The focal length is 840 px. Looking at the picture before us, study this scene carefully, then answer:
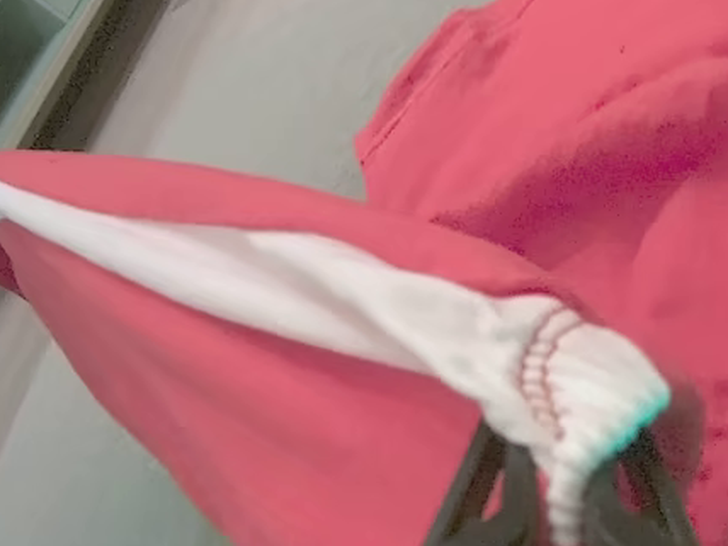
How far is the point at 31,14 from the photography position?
2.240 m

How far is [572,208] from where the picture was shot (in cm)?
22.2

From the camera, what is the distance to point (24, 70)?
235.1cm

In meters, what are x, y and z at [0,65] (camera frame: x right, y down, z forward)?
(-0.869, -0.501, 2.340)

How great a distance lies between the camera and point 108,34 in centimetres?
275.0

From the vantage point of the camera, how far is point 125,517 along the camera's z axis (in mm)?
387

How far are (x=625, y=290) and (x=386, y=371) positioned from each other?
0.237 feet

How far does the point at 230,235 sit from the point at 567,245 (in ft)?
0.291

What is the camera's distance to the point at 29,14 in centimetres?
224.1

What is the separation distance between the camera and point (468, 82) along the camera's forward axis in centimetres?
31.3

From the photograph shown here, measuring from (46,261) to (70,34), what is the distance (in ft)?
7.139

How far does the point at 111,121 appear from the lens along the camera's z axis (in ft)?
7.460

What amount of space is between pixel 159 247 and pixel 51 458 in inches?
13.11

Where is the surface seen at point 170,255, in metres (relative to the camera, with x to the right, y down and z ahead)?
(-0.039, -0.003, 0.189)

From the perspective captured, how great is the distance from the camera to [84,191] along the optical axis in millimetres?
228

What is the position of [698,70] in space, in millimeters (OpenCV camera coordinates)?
(78, -48, 191)

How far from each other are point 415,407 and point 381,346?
0.012 meters
